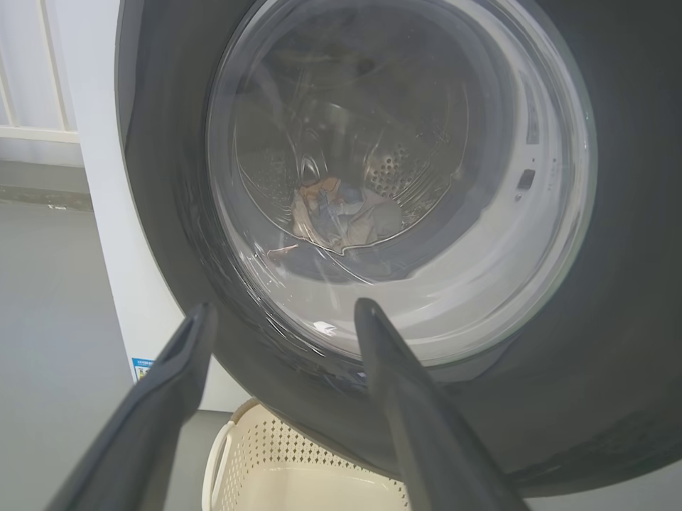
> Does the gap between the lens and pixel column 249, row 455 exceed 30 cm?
yes
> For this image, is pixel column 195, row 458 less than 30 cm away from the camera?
no
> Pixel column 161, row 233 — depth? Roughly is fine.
Close to 34 cm.
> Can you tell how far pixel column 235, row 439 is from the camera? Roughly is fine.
It's roughly 43 cm from the lens.
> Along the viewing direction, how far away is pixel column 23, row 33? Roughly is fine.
About 65 cm.
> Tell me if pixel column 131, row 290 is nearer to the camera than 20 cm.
no
